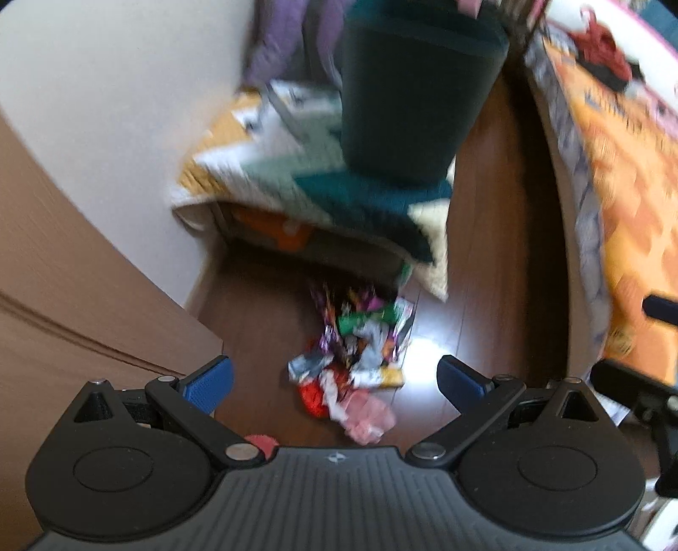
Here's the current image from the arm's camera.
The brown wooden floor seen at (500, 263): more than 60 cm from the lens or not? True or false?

True

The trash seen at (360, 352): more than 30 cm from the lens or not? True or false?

True

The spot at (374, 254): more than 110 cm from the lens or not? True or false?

False

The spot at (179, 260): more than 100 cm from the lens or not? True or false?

False

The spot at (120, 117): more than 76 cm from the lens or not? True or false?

False

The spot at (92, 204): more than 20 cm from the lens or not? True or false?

True

